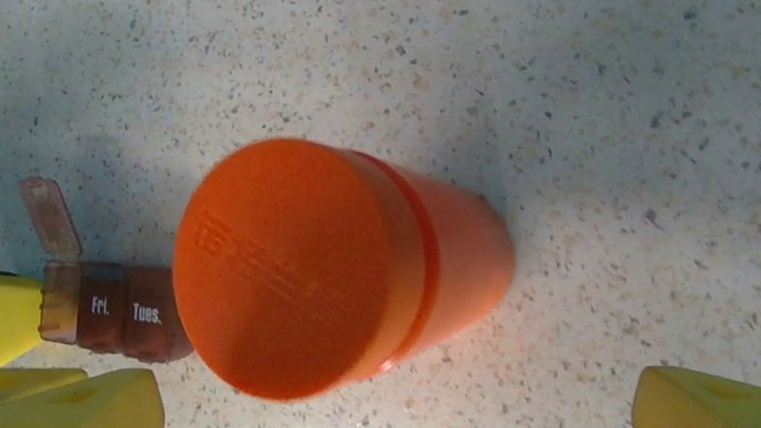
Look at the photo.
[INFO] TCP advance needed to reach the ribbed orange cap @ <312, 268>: 1 centimeter
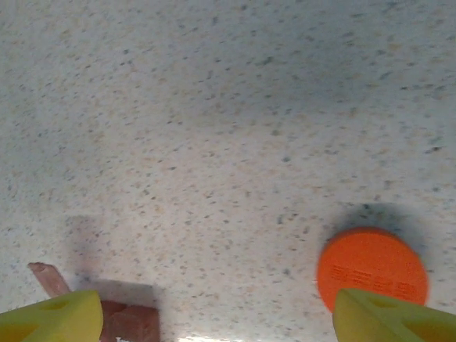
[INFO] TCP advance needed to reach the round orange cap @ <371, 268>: 5 centimeters
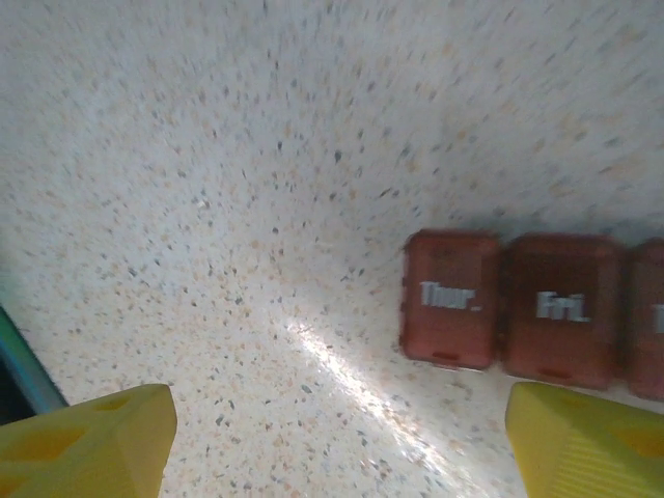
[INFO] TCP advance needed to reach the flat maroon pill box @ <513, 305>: 3 centimeters
